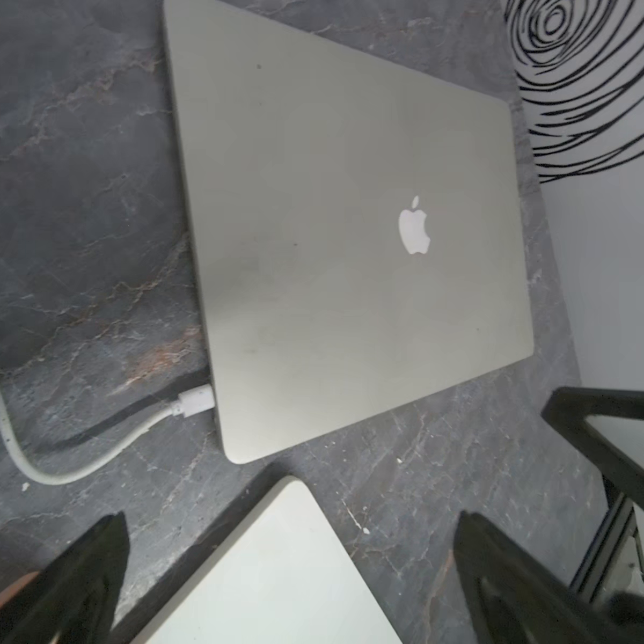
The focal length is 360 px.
offset from gripper axis to the silver back laptop: 2.7cm right, 3.7cm up
sideways alignment to the white charger plug: 4.3cm left
